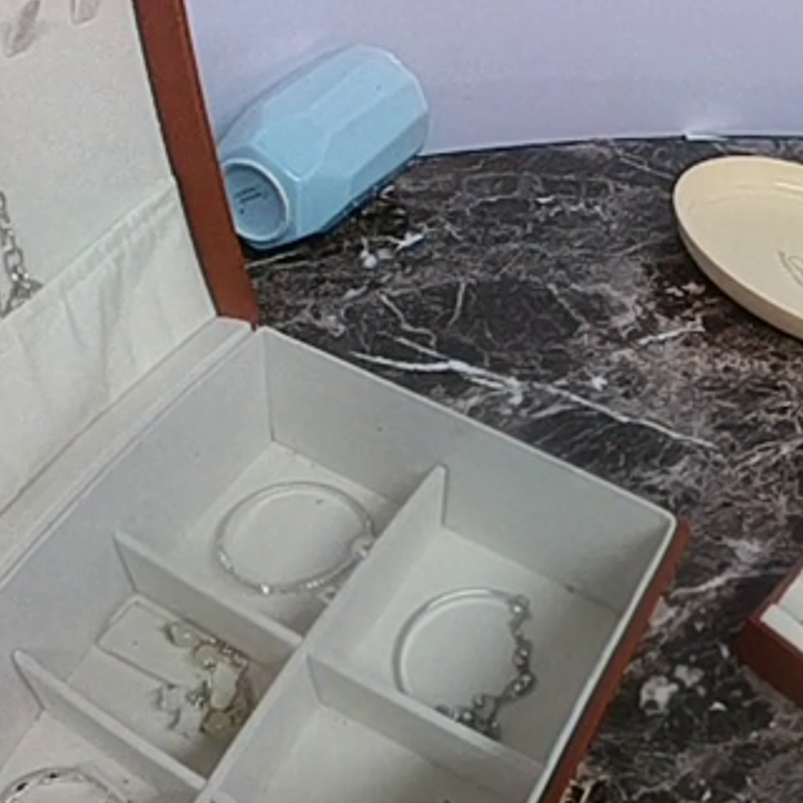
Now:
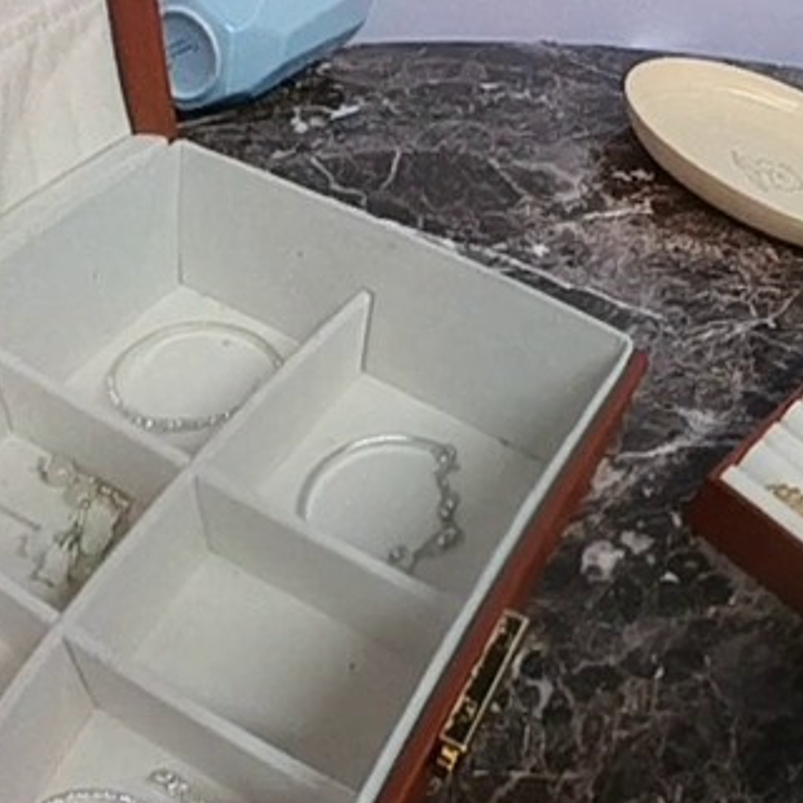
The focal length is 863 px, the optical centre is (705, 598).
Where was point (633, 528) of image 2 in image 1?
[686, 662]
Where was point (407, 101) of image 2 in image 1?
[468, 224]
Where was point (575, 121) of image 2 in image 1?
[629, 233]
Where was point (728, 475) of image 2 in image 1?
[769, 615]
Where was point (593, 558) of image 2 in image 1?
[650, 693]
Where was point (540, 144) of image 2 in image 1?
[596, 262]
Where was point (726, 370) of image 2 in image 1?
[772, 495]
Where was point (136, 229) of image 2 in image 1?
[230, 406]
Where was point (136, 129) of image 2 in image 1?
[220, 311]
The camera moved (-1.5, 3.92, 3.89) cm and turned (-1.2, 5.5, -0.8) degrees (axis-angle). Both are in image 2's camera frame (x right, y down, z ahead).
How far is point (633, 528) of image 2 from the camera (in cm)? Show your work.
Same point in image 1: (686, 662)
Lens distortion: small
Without the rotation = (686, 662) rotated by (1.2, -5.5, 0.8) degrees = (602, 643)
Parallax in y = 643 - 528 = 115 px
Pixels from centre = 643 - 598 = 45 px
Depth = (focal length * move down - pixels from centre * move ahead) / parallax = (863 * 3.92 - 45 * 3.89) / 115 = (3382.96 - 175.05) / 115 = 3207.91 / 115 = 27.9 cm
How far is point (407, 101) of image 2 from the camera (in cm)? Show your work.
Same point in image 1: (468, 224)
Lens distortion: too large to triangulate
Depth by eye ≈ 37.7 cm
